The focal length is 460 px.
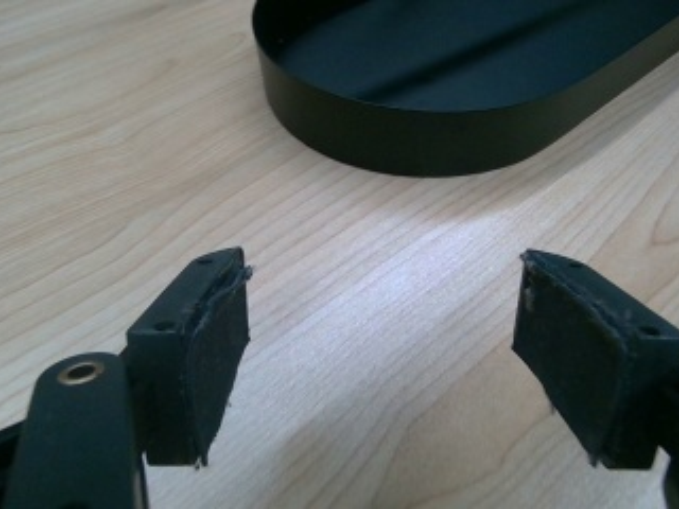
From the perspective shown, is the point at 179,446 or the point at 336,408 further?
the point at 336,408

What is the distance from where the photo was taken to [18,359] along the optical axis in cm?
14.0

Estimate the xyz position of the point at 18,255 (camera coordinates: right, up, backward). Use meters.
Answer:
(-0.115, 0.000, -0.164)

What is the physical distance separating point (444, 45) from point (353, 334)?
6.50 inches

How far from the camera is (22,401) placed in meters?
0.132

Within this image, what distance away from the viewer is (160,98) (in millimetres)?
218

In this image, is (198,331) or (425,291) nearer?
(198,331)

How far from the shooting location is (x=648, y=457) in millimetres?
71

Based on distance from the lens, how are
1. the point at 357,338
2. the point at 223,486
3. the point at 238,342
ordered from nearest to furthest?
1. the point at 238,342
2. the point at 223,486
3. the point at 357,338

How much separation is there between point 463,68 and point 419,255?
0.112 m

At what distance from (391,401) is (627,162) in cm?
13.6

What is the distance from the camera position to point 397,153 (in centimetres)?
17.2

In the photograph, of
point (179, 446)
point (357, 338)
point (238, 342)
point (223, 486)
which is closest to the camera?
point (179, 446)

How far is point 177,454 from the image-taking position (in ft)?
0.235

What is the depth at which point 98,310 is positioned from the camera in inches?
5.89

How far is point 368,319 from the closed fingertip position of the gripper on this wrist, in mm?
33

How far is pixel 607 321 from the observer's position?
71 mm

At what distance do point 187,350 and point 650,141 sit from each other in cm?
20.1

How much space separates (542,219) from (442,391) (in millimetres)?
76

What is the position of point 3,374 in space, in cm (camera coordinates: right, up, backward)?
(-10.1, -3.6, -13.7)

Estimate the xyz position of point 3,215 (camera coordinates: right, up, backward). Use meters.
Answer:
(-0.129, 0.015, -0.176)

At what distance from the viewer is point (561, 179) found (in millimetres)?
177

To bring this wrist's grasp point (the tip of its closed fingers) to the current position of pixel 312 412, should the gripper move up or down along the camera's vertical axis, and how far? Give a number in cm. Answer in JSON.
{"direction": "down", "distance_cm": 3.6}

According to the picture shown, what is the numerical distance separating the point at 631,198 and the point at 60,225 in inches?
8.38

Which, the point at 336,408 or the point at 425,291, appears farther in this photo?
the point at 425,291

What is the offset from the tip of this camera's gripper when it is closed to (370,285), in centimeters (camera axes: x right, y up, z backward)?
(0.0, -0.3, -3.8)

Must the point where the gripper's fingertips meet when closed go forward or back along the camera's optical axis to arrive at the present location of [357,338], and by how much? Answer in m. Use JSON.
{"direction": "forward", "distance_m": 0.027}
